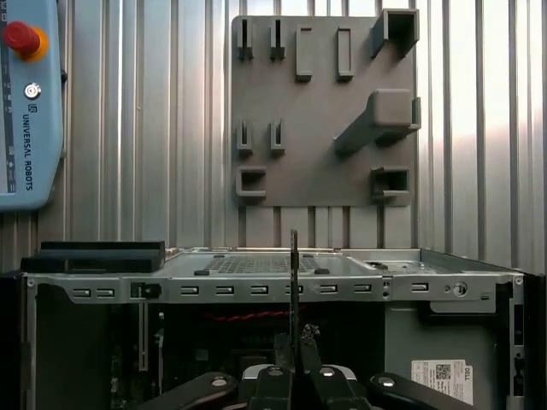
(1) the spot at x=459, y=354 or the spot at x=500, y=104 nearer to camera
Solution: spot at x=459, y=354
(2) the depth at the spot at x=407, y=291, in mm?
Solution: 218
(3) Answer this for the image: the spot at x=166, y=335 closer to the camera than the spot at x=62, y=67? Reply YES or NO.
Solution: YES.
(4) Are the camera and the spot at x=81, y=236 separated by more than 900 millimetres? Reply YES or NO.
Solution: NO.
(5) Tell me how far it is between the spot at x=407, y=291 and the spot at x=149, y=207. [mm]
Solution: 284
